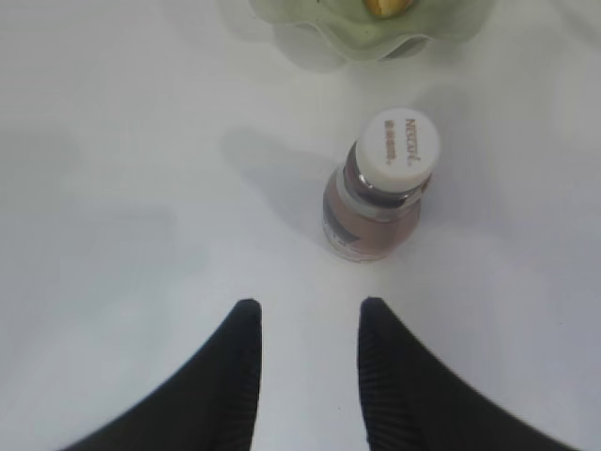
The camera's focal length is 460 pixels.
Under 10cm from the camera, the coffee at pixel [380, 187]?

nope

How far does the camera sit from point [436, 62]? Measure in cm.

36.8cm

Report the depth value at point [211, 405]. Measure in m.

0.073m

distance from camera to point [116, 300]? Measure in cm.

33.4cm

